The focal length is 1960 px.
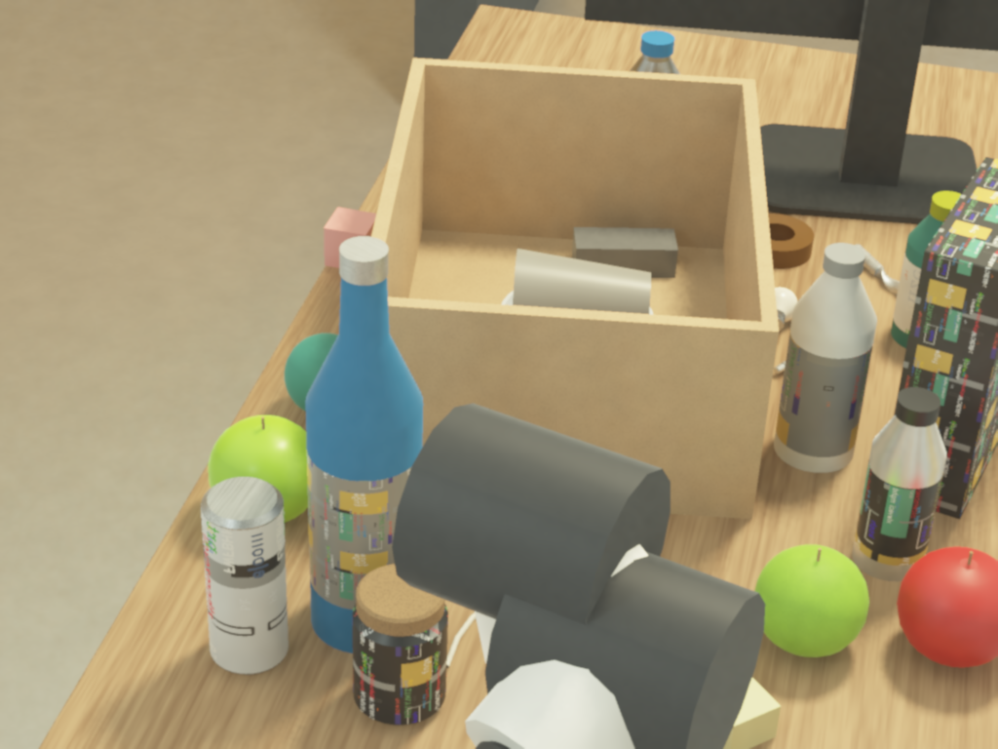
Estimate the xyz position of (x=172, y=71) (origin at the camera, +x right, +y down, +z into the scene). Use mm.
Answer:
(-632, -587, 3792)

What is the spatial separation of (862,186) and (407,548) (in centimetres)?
114.4

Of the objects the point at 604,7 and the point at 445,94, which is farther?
the point at 604,7

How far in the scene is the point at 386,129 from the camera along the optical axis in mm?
3629

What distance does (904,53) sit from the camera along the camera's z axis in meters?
1.808

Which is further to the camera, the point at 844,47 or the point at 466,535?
the point at 844,47

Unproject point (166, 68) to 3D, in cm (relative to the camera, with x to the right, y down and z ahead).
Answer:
(-64.7, -59.4, 380.1)

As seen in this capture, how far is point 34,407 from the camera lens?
9.439ft

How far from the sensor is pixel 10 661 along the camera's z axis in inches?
95.95

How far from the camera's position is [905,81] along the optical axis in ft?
5.986

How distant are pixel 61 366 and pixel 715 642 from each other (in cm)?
229.9

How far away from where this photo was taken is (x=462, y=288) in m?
1.722

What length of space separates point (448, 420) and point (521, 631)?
0.321 ft

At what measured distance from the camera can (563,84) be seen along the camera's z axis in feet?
5.607

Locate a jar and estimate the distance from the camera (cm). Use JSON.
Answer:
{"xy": [398, 650], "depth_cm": 123.9}

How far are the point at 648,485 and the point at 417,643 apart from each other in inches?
17.42

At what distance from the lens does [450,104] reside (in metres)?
1.728

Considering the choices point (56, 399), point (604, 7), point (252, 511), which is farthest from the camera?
point (56, 399)
